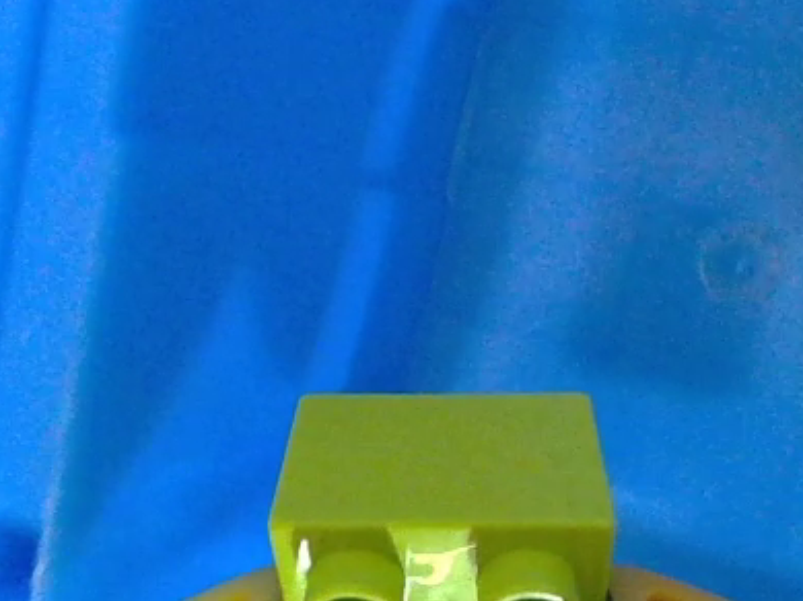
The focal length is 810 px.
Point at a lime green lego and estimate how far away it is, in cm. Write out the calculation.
Location: (441, 523)
Endpoints: (285, 598), (604, 598)
Apparent span = 604 − 285 = 319 px
Actual span ≈ 3.1 cm
Distance from the camera = focal length × actual span / apparent span = 810 × 3.1 / 319 = 7.9 cm
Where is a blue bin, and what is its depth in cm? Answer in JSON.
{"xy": [561, 50], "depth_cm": 17.3}
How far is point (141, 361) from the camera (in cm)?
9.3
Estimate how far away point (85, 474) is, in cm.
8.8
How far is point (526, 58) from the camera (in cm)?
17.5
